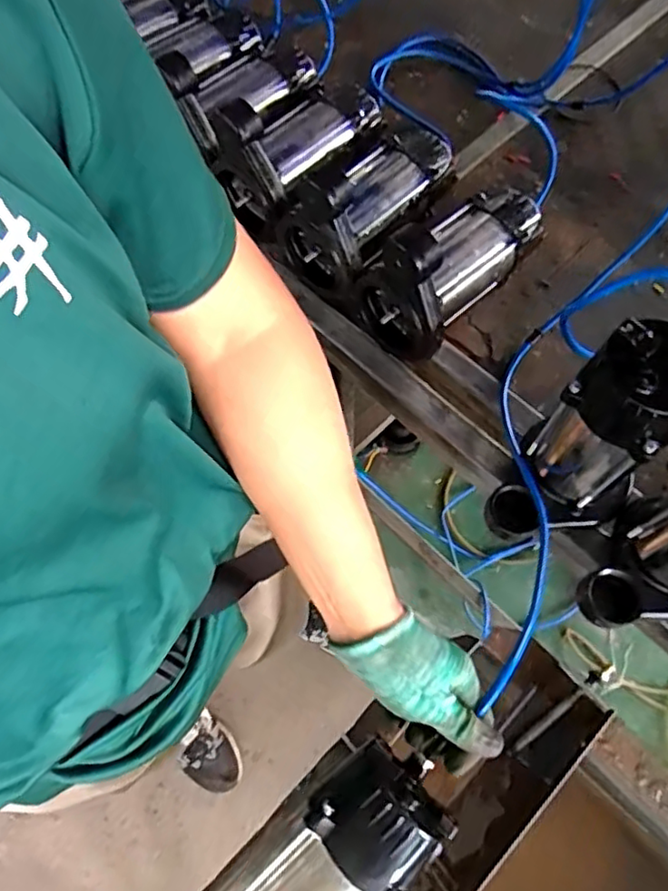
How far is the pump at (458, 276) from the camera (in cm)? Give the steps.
Endpoints: (517, 191), (373, 338)
True span ≈ 23.8 cm
Span in the image = sqrt((517 - 373)^2 + (338 - 191)^2) = 206 px
Focal length ≈ 620 px
Distance = focal length * true span / span in the image = 620 * 23.8 / 206 = 71.6 cm
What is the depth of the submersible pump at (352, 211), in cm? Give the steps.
Endpoints: (293, 272), (431, 134)
True span ≈ 23.4 cm
Span in the image = sqrt((431 - 293)^2 + (272 - 134)^2) = 195 px
Distance = focal length * true span / span in the image = 620 * 23.4 / 195 = 74.4 cm
